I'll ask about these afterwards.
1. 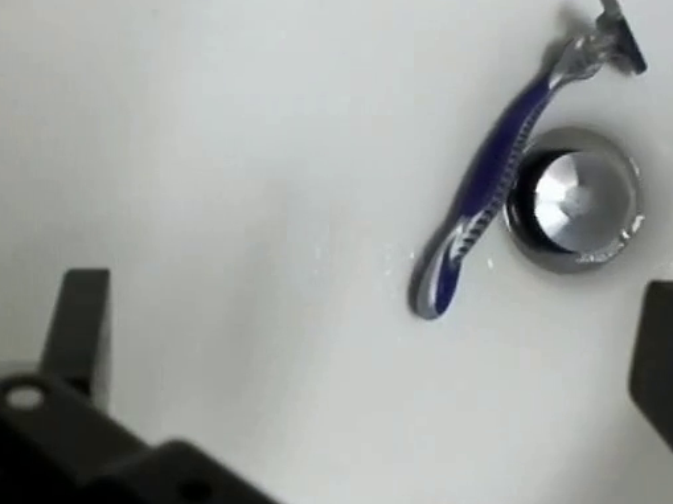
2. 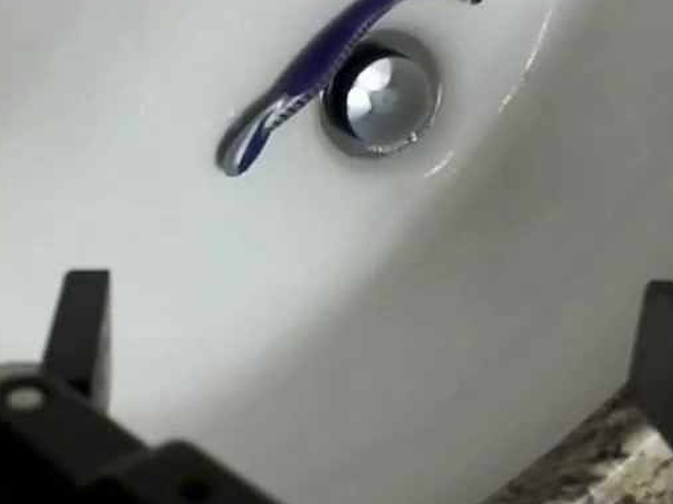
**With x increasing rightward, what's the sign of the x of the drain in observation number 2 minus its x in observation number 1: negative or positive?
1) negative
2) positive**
1)

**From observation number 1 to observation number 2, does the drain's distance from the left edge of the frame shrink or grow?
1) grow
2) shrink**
2)

